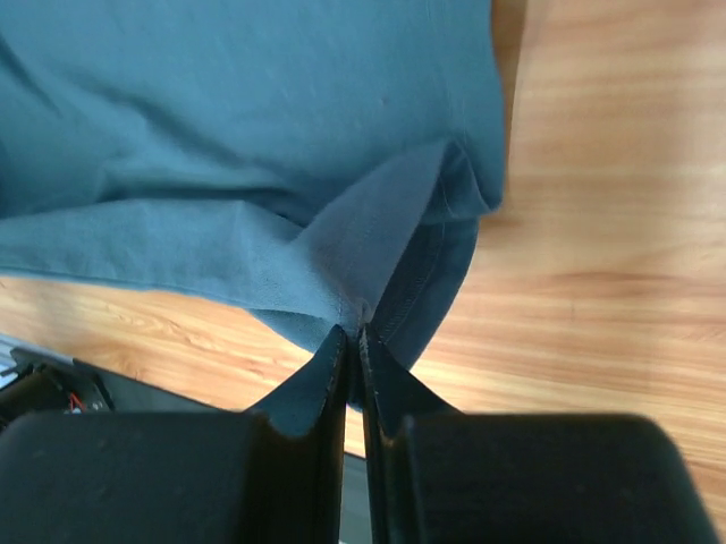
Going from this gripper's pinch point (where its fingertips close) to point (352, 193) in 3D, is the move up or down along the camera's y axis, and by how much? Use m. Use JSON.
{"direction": "up", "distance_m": 0.054}

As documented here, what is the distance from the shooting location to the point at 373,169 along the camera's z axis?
198 millimetres

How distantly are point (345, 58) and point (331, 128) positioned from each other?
3.0 cm

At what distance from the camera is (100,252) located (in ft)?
0.90

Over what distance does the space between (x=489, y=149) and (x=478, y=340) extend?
0.321ft

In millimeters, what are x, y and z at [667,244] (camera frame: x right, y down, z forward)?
(113, -10, 159)

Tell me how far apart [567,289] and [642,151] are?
0.202ft

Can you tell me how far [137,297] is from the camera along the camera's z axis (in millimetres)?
365

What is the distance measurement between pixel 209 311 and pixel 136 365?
167 millimetres

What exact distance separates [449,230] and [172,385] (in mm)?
332

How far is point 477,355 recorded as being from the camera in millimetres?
225

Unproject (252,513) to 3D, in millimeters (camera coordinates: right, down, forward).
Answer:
(-7, 17, 29)

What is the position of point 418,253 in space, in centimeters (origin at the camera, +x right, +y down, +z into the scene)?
(2.7, -0.7, 19.5)

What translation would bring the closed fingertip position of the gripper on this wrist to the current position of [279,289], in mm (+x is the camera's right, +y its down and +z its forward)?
(-38, -11, 71)

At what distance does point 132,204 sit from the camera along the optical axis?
0.880ft

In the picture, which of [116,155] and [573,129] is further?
[116,155]

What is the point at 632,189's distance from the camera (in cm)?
15.6

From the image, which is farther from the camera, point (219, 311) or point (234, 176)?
point (219, 311)

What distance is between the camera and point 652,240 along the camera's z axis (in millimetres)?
161

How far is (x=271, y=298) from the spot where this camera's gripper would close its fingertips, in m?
0.09

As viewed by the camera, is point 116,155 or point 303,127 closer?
point 303,127

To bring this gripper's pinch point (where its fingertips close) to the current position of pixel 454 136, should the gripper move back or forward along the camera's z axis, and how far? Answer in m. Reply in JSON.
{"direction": "forward", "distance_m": 0.026}

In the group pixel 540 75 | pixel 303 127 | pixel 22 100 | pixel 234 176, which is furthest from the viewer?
pixel 22 100

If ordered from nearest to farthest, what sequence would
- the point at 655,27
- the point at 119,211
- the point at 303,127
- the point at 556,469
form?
the point at 556,469, the point at 655,27, the point at 303,127, the point at 119,211

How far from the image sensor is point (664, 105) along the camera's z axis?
0.461 ft

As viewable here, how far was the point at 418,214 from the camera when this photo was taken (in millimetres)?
176

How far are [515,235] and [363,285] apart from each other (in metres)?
0.07
